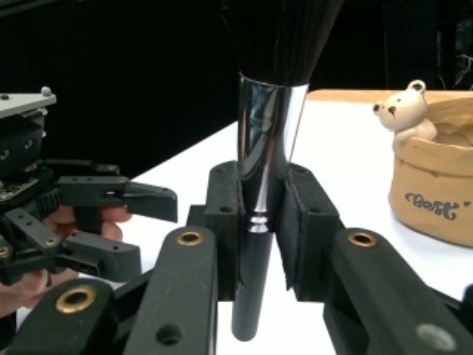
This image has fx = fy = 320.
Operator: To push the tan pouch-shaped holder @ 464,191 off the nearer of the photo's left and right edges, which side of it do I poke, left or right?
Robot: left
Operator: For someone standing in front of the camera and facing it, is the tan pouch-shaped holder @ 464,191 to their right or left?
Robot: left
